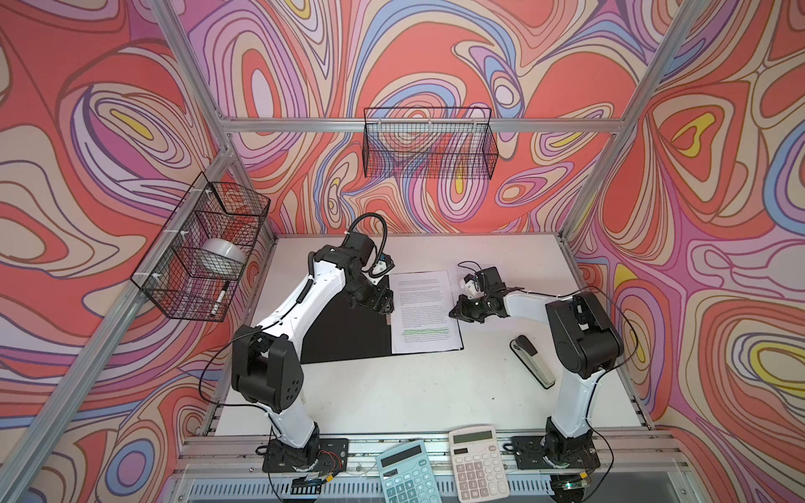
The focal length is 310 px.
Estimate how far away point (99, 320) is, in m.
0.56
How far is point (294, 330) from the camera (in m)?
0.48
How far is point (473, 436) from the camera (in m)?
0.74
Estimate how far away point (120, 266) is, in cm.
60.4
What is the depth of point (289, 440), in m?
0.61
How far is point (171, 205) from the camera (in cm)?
72.7
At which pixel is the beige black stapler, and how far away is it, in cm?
(521, 344), 89.7 cm
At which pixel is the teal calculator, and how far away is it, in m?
(407, 474), 0.700 m
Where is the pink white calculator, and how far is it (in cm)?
(480, 473), 70.9 cm
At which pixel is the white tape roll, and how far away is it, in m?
(237, 252), 0.755 m
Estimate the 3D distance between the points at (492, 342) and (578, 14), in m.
0.89
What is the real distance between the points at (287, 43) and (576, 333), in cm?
94.7
